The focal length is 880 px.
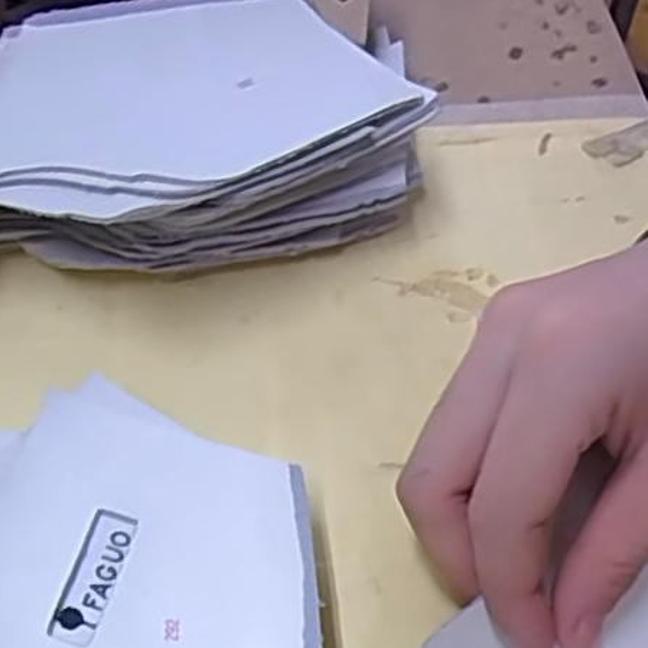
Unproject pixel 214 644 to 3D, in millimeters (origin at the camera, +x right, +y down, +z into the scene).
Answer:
(-26, 75, 199)

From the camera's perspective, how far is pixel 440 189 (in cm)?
33.8

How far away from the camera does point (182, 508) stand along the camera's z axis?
223mm

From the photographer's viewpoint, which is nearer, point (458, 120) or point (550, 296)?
point (550, 296)

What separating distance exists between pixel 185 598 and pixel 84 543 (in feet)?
0.095

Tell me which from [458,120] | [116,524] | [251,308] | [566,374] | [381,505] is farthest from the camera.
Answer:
[458,120]

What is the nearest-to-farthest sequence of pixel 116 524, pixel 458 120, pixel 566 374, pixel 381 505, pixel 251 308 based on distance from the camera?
pixel 566 374
pixel 116 524
pixel 381 505
pixel 251 308
pixel 458 120

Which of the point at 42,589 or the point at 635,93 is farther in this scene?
the point at 635,93

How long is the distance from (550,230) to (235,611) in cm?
18.9

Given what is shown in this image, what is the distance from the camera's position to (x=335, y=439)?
0.267 m

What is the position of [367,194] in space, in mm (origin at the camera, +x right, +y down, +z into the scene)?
(14, -40, 300)

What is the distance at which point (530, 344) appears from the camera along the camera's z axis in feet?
0.673

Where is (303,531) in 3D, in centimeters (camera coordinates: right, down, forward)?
(-0.5, 5.3, 21.9)

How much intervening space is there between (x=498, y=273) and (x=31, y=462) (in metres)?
0.168

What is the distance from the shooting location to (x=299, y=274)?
12.22 inches

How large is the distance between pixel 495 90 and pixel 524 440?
0.216 m

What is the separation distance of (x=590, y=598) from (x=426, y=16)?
280 millimetres

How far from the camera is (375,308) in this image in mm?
301

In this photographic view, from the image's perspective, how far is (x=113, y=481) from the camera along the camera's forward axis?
22.5cm

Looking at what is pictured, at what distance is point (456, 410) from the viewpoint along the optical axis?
21.8 cm

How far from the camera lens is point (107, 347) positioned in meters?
0.286

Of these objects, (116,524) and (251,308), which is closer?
(116,524)
